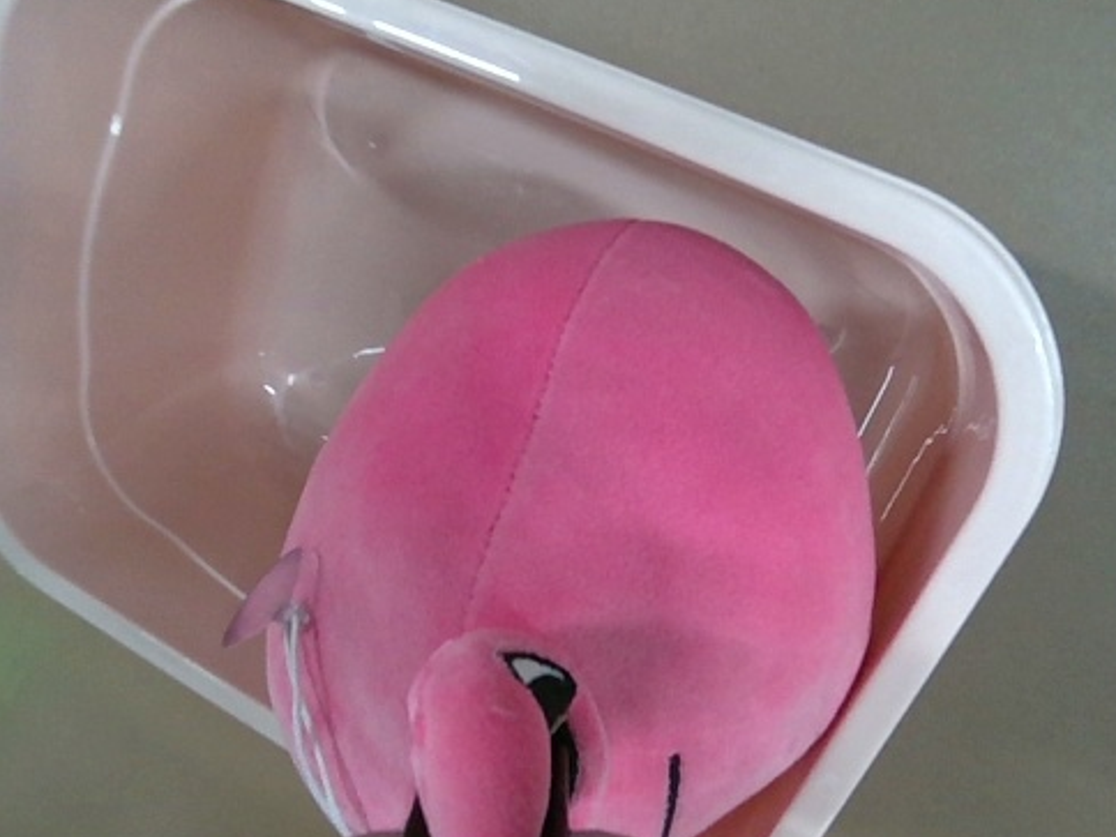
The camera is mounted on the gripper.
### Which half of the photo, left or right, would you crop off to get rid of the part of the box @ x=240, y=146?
Left

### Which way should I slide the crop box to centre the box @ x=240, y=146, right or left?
Left

